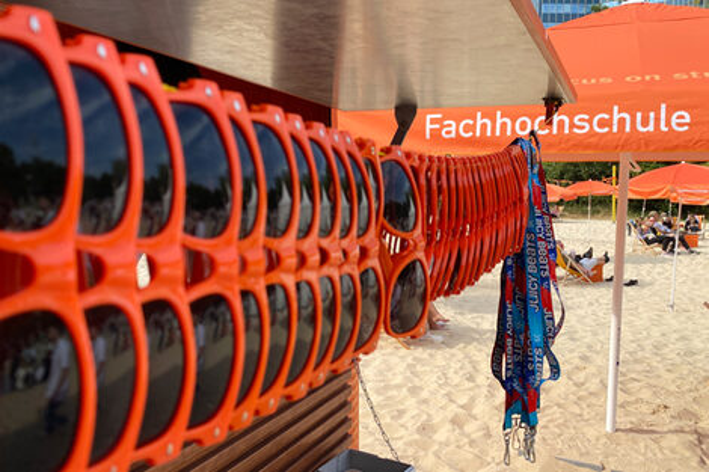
So how long's the lanyard @ (x=527, y=317)? A rough figure will do.
Answer:
0.5 metres
